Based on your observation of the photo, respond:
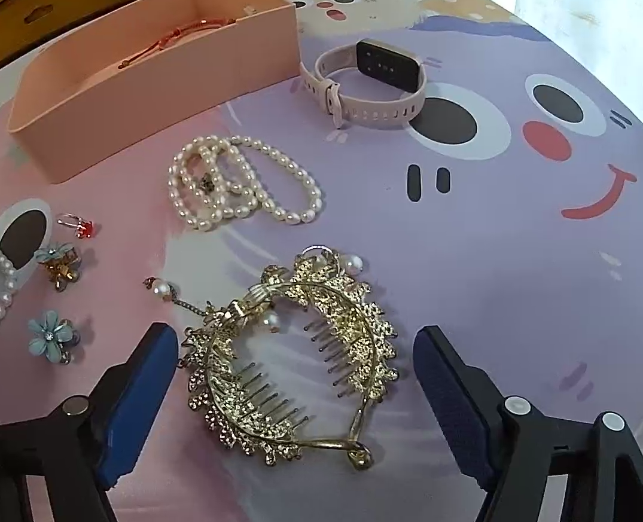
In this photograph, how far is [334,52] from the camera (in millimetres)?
192

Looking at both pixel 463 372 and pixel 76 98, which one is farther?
pixel 76 98

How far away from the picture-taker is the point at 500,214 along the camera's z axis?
0.153m

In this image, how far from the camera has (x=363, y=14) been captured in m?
0.256

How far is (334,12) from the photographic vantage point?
0.259 m

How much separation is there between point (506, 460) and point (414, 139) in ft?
0.511

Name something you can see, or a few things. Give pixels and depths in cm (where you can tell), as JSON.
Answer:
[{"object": "red-stone ring", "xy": [79, 225]}, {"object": "pink watch", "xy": [369, 85], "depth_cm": 20.1}, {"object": "pearl drop earring", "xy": [163, 289], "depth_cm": 13.5}, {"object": "multi-strand pearl bracelet", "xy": [238, 183]}, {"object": "gold jewelled hair comb", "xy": [298, 360], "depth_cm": 12.6}]

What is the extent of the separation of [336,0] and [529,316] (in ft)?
0.998

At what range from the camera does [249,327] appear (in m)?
0.131

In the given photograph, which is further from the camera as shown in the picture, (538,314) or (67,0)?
(67,0)

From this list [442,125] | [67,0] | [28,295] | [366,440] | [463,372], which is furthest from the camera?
[67,0]

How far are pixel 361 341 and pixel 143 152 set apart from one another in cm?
15.3

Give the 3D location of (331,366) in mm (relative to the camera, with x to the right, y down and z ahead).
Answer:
(4, 37, 124)

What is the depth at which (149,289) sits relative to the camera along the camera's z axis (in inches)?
5.52

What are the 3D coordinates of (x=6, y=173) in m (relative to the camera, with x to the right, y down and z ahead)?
(-0.224, -0.059, 0.184)

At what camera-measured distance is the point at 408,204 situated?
157 millimetres

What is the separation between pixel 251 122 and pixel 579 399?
0.206m

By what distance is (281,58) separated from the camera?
190mm
